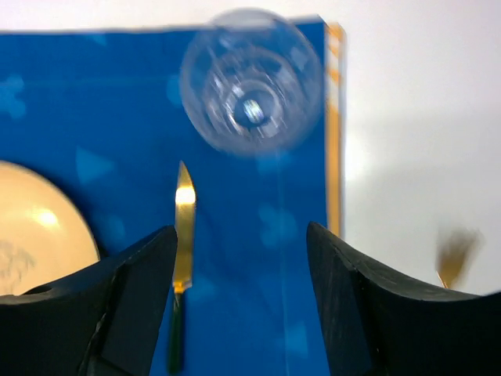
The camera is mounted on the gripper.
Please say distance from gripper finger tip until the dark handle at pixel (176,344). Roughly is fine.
Approximately 19 centimeters
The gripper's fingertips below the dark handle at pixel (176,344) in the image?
No
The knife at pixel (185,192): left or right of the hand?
Left
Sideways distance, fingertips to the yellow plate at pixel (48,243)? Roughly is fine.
18 centimeters to the left
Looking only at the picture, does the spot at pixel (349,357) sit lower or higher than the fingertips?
Lower
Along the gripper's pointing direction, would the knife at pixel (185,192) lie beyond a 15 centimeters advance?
No
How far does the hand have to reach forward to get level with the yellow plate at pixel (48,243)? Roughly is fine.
Approximately 6 centimeters
